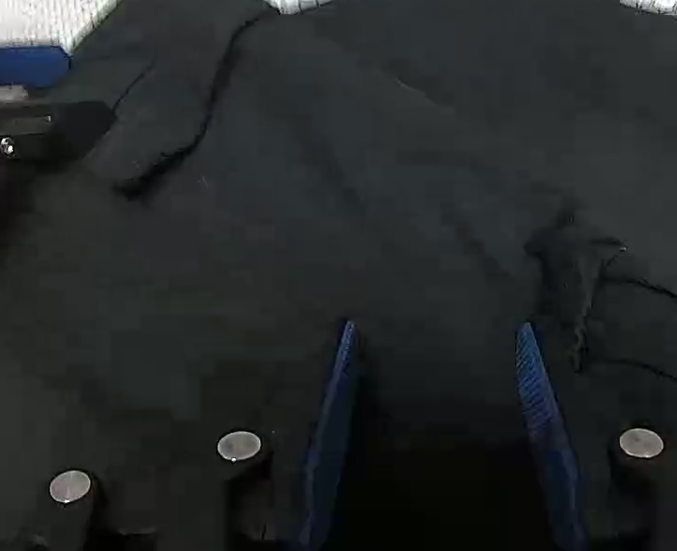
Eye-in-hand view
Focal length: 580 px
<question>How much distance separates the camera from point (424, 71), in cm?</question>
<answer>Approx. 14.6 cm.</answer>
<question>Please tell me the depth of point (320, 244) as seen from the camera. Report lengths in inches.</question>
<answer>Approx. 5.2 in.</answer>
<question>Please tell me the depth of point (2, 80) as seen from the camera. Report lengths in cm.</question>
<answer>Approx. 20.3 cm.</answer>
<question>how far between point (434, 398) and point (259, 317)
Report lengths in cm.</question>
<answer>Approx. 4.2 cm.</answer>
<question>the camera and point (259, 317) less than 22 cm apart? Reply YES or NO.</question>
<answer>YES.</answer>
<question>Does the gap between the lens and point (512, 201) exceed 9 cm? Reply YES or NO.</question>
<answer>YES.</answer>
